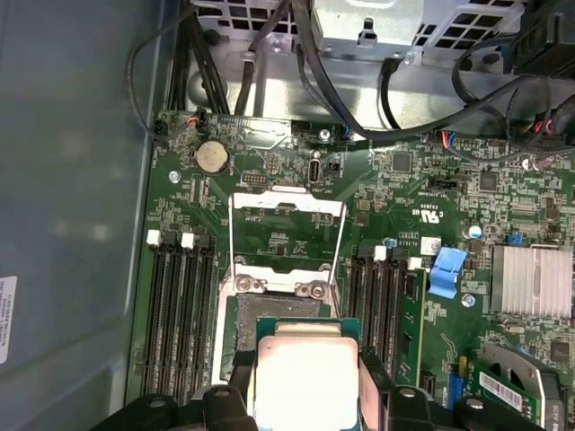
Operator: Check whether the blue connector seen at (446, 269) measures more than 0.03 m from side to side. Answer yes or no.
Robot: no
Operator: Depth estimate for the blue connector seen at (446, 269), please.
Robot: The camera sees the blue connector seen at (446, 269) at a depth of 0.225 m.
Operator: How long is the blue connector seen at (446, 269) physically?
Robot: The real-world length of the blue connector seen at (446, 269) comes to approximately 0.031 m.
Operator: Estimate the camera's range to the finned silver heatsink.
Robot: The finned silver heatsink sits 0.217 m from the camera.
